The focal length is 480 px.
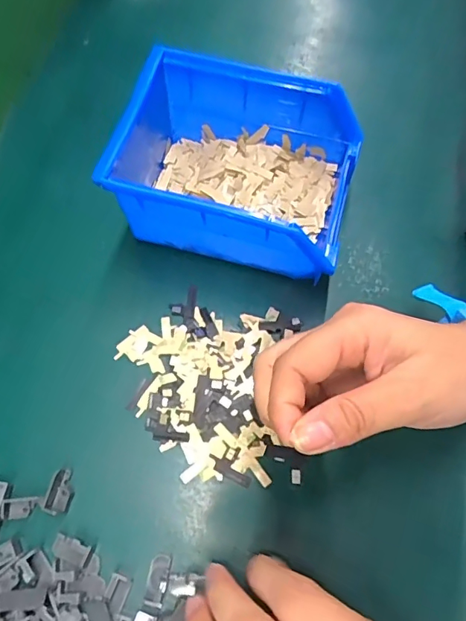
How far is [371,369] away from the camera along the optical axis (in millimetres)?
208

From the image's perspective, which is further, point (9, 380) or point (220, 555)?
point (9, 380)

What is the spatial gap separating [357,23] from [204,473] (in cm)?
39.7

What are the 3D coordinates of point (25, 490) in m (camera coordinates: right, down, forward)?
(-0.117, 0.101, 0.269)

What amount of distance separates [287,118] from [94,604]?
0.980 feet

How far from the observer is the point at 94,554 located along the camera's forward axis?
0.25 m

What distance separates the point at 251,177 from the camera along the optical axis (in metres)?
0.32

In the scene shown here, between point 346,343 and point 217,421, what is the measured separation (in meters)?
0.10

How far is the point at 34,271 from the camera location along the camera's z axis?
0.991ft

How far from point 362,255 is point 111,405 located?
0.19 meters

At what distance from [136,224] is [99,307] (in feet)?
0.19

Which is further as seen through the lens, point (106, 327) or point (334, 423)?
point (106, 327)

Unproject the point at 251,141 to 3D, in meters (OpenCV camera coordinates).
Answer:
(0.013, -0.116, 0.327)

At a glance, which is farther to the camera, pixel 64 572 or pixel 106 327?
pixel 106 327

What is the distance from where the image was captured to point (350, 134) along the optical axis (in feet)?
1.01

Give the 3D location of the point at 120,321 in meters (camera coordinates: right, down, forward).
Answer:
(-0.072, 0.007, 0.308)

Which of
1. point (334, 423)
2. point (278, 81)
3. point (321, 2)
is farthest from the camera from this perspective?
point (321, 2)

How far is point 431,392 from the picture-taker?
19.6 centimetres

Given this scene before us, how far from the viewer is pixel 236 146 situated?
0.33 meters

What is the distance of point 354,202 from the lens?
341 millimetres

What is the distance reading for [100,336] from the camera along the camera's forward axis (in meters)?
0.31

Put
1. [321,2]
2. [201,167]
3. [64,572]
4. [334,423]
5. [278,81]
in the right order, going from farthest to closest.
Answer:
[321,2]
[201,167]
[278,81]
[64,572]
[334,423]

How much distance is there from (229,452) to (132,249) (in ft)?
0.48
